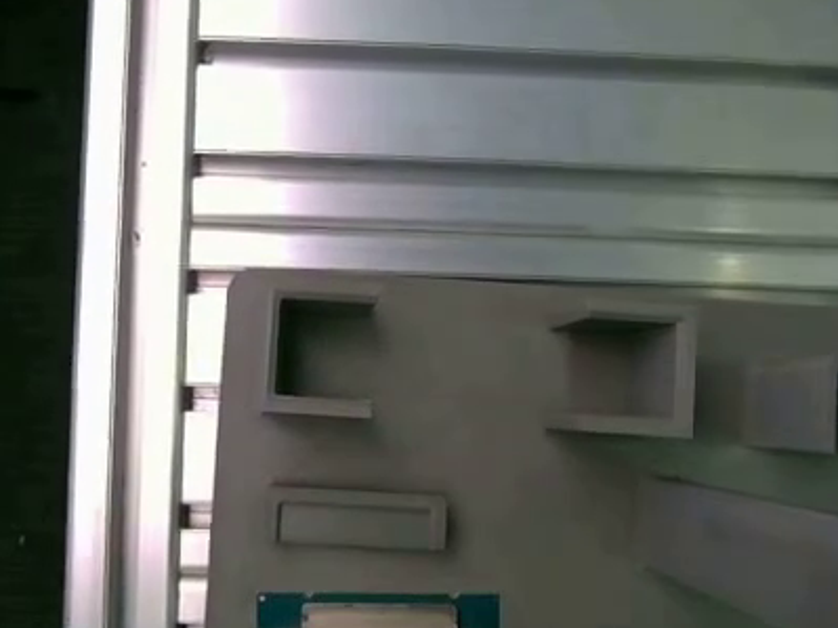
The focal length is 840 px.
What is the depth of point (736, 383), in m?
0.281
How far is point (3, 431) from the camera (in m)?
1.104
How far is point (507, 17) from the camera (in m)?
0.289
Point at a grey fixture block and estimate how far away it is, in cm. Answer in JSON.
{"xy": [805, 406], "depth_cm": 25.0}
